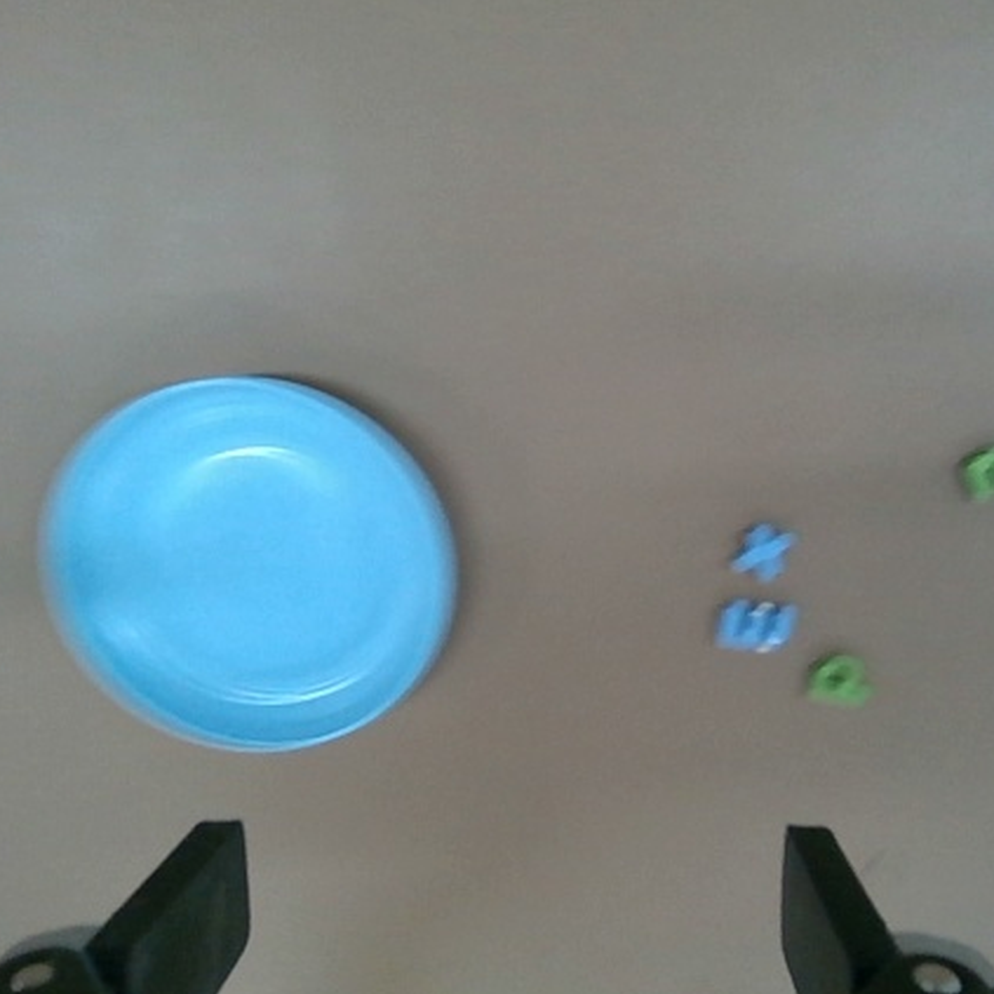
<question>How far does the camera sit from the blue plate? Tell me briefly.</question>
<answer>Maybe 474 mm.</answer>
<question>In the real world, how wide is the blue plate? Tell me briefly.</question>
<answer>200 mm, roughly.</answer>
